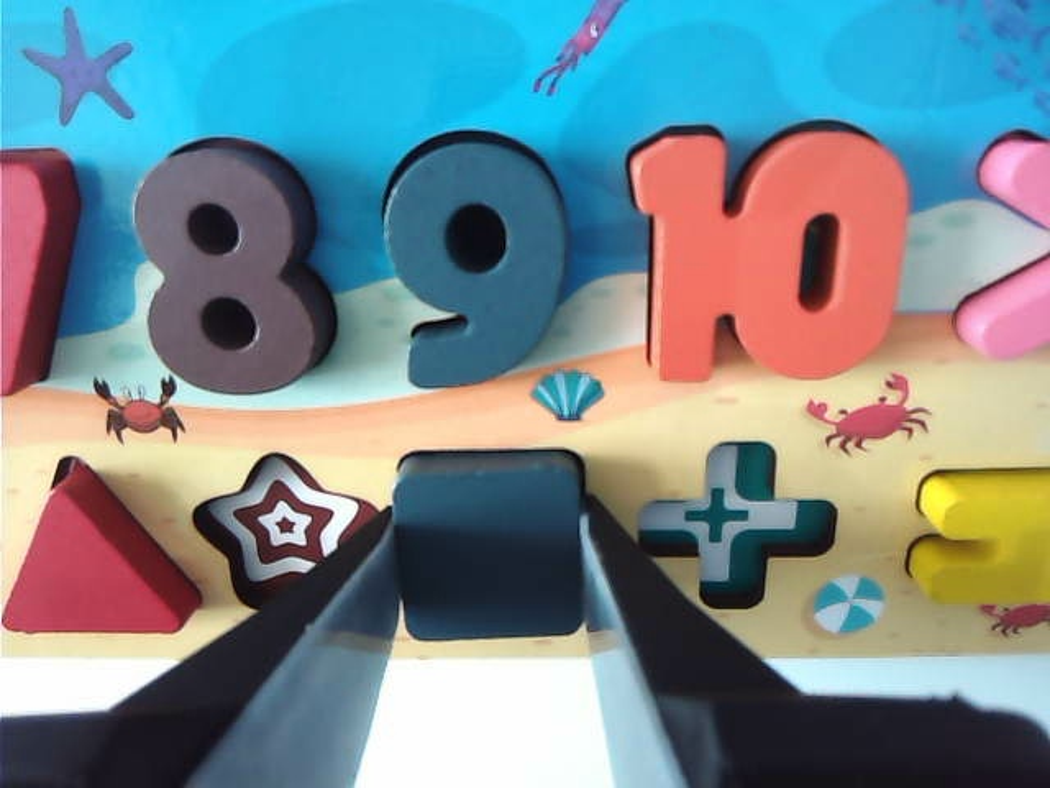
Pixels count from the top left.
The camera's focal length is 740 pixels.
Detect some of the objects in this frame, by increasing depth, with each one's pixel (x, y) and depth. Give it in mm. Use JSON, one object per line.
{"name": "colorful wooden puzzle board", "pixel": [343, 91], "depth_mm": 112}
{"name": "pink block", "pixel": [1009, 319], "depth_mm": 114}
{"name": "orange number 10 block", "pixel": [806, 256], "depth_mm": 117}
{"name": "yellow block", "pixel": [991, 544], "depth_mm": 130}
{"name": "red triangle block", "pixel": [89, 565], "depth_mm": 136}

